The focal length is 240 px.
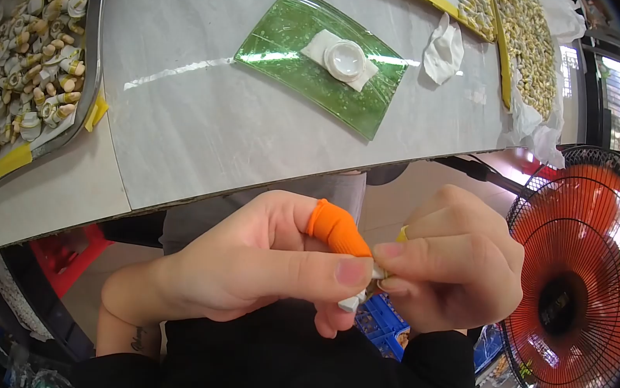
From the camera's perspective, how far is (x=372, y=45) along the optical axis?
0.137 meters

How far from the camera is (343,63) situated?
13.4 cm

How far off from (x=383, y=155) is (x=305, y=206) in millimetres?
85

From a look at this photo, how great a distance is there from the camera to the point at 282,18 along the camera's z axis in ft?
0.377

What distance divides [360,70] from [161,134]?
0.129m

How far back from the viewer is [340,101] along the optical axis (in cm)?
14.6

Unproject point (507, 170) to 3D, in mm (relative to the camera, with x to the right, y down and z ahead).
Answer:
(1763, -223, 1581)

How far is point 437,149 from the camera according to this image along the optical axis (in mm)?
191

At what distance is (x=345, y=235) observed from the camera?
11.1 cm

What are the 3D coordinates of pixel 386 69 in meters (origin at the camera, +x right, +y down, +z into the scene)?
(0.055, -0.088, 0.146)

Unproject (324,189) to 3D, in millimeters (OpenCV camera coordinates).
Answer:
(20, -6, 331)

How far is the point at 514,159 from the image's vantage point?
5.299 feet

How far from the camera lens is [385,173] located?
1.090m

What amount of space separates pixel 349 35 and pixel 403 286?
146 millimetres

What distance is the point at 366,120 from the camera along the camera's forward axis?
156 mm
